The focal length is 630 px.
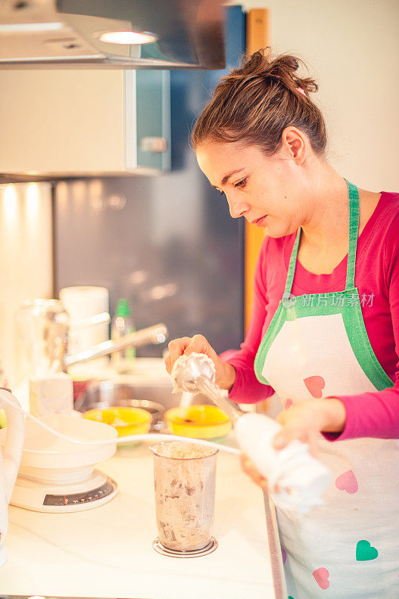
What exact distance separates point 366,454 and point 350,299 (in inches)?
11.6

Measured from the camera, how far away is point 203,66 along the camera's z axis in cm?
101

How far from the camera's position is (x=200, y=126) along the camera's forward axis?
1.10 m

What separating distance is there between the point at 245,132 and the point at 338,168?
142 centimetres

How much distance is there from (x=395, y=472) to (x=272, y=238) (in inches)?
20.9

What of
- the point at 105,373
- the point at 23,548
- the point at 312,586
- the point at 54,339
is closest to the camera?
the point at 23,548

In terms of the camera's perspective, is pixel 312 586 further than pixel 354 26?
No

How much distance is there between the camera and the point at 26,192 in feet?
6.48

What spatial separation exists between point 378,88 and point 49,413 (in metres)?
1.74

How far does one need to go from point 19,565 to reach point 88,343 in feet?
4.23

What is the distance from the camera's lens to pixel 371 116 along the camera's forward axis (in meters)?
2.37

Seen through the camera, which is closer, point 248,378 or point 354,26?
point 248,378

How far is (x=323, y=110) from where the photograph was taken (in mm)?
2297

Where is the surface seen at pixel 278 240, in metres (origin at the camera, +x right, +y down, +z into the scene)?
(0.17, -0.12, 1.32)

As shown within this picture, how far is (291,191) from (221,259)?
1.21 meters

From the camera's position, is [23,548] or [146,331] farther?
[146,331]

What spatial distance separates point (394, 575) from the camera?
116 centimetres

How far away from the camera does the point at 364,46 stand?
233 centimetres

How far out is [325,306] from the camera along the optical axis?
1159 mm

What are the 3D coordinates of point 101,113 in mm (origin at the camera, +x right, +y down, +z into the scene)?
(-258, -488, 1646)

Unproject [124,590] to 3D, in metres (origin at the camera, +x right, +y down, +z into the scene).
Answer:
(-0.10, 0.40, 0.87)

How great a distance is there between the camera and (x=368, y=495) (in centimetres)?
116

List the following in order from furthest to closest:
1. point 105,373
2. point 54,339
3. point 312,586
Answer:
point 105,373
point 54,339
point 312,586
